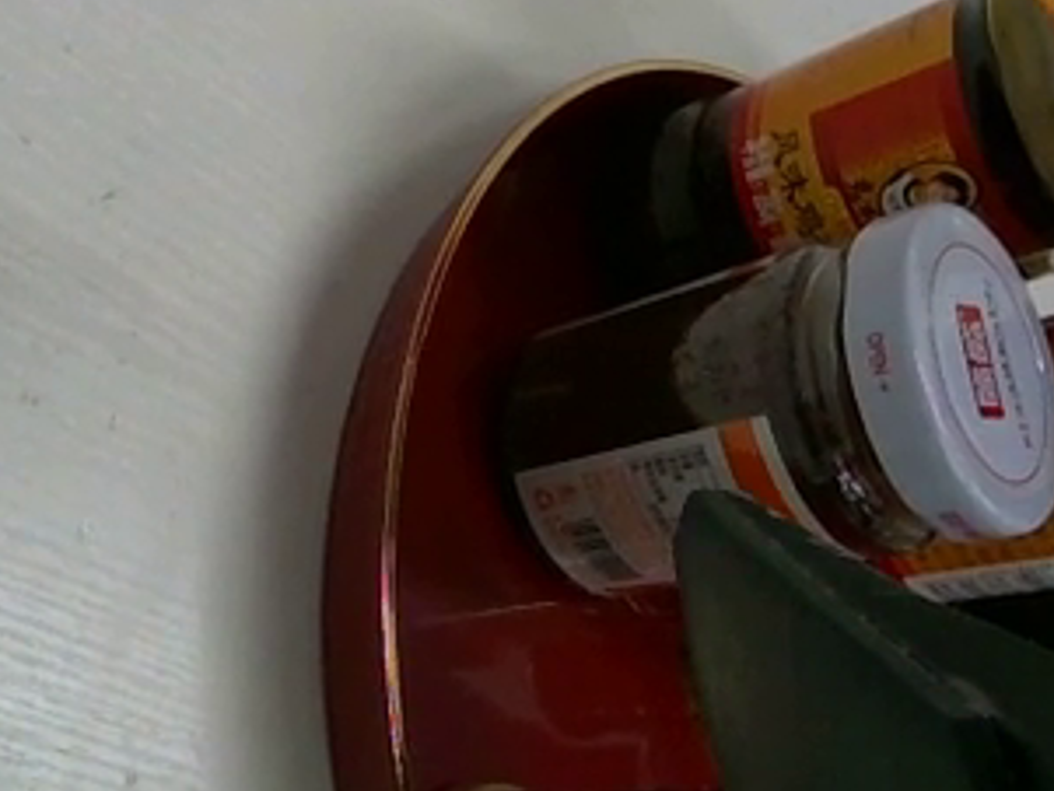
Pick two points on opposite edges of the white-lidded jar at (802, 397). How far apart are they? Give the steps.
Real size ~ 10.5 cm
Opposite edges: (506, 443), (1050, 359)
Size in the image = sqrt((1050 - 506)**2 + (443 - 359)**2) = 550 px
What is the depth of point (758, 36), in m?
0.427
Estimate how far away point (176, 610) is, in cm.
23.4
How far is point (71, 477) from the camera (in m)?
0.227
